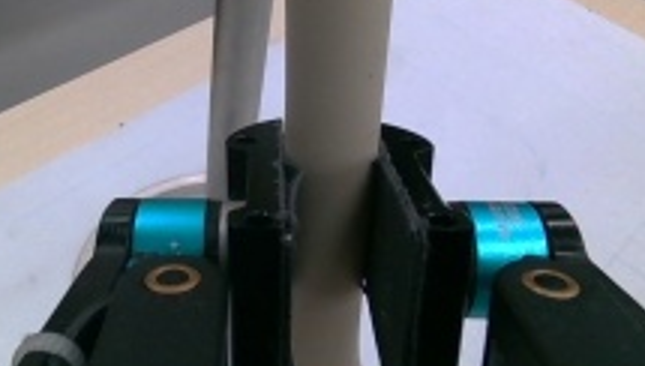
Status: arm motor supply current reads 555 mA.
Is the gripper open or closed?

Closed around a pale rod.

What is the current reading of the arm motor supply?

The arm motor supply current reads 555 mA.

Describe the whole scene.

A black gripper with shiny teal parts has a pale, upright rod between its two jaws. Another upright rod stands behind it, to the left. The surface behind is mostly whitish, with a light tan strip and a grey area at the upper left.

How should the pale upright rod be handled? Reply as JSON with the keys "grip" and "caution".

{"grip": "Close evenly on both sides of the rod with gentle, steady pressure.", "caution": "Keep the rod upright and avoid knocking the other upright rod nearby."}

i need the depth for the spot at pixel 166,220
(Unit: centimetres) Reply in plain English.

8.3 cm, roughly.

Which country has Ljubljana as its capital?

Ljubljana is the capital of Slovenia.

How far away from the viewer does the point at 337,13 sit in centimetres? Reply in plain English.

Close to 8.8 cm.

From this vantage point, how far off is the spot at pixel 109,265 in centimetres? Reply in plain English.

7.8 cm, roughly.

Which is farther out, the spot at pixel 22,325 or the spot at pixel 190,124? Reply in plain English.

It would be the spot at pixel 190,124.

